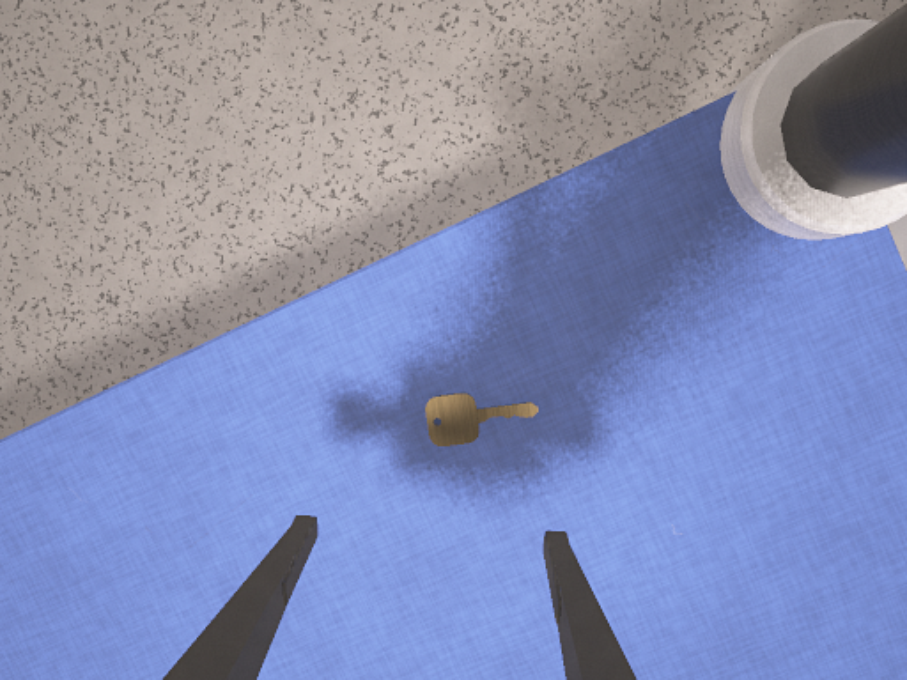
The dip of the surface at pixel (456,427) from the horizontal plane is 0 degrees.
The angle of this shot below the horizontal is 86 degrees.
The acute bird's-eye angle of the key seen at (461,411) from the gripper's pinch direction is 11 degrees.
